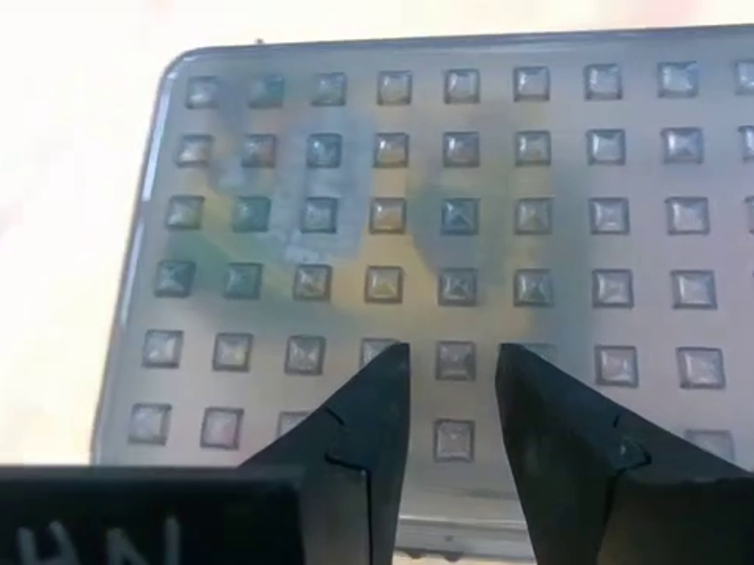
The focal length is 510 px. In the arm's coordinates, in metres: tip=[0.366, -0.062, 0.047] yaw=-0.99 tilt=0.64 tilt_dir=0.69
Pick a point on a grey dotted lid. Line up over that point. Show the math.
Grey dotted lid: at (607, 204)
Where the gripper would land: (452, 387)
Error right in the picture ≈ 0.043 m
Error up in the picture ≈ 0.048 m
Picture right, in the arm's axes = (cos(yaw), sin(yaw)) = (cos(-0.99), sin(-0.99)) = (0.549, -0.836)
Picture up, in the arm's axes = (-sin(yaw), cos(yaw)) = (0.836, 0.549)
Move = error right × picture right + error up × picture up = 0.043 × (0.549, -0.836) + 0.048 × (0.836, 0.549) = (0.064, -0.010) m
Target = tip + move = (0.366, -0.062) + (0.064, -0.010) = (0.430, -0.072) m
Length of the move = √(0.064² + (-0.010)²) = 0.065 m
Already lined up (within 0.02 m)? 0.065 ≥ 0.02, so no
